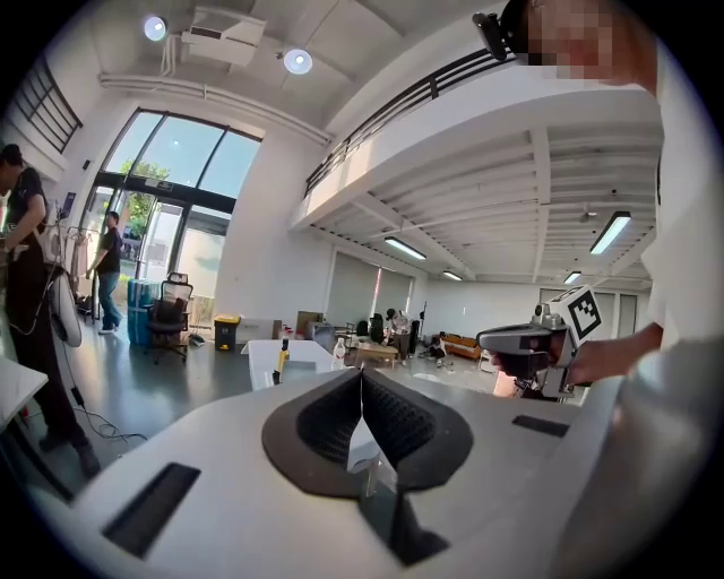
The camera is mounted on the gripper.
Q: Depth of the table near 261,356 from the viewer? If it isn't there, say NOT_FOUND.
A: 100 centimetres.
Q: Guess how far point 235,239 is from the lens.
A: 277 centimetres.
